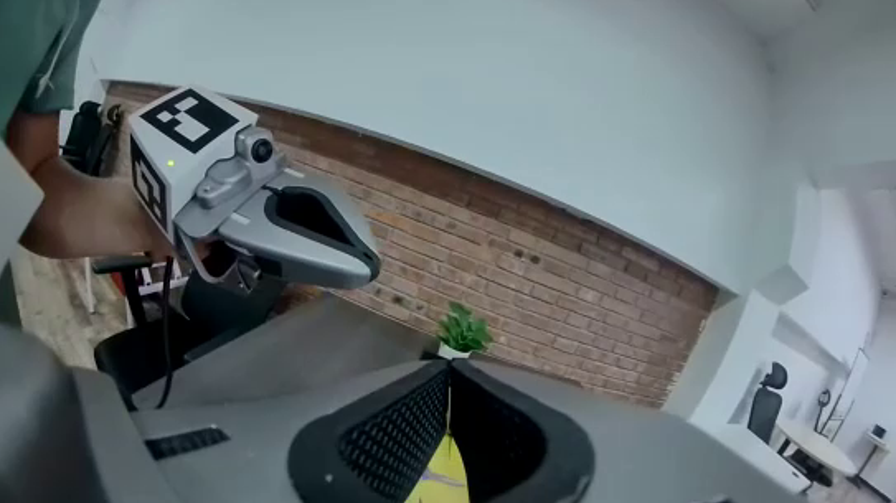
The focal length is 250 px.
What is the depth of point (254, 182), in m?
0.15
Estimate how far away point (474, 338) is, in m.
0.76
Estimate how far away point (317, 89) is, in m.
0.81
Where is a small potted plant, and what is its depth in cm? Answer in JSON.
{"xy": [461, 333], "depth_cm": 76.9}
